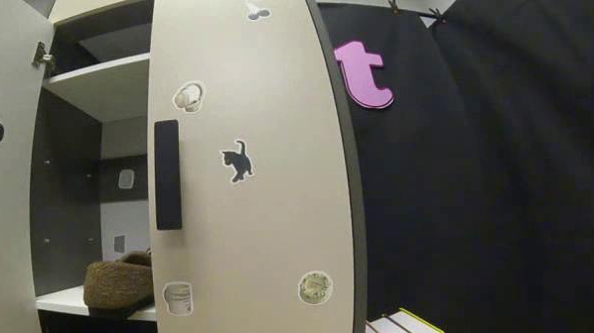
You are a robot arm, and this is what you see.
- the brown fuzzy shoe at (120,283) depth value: 34.3 cm
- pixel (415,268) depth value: 81.6 cm
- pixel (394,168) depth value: 89.4 cm
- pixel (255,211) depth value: 38.7 cm
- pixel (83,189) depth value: 60.5 cm
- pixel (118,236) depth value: 66.9 cm
